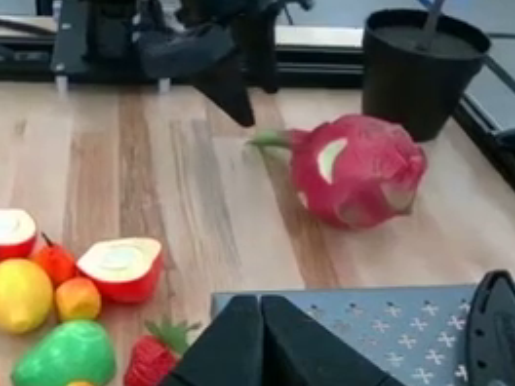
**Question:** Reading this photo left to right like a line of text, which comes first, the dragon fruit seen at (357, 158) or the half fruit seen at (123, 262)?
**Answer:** The half fruit.

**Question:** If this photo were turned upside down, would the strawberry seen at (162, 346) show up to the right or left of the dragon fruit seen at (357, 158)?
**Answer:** Right.

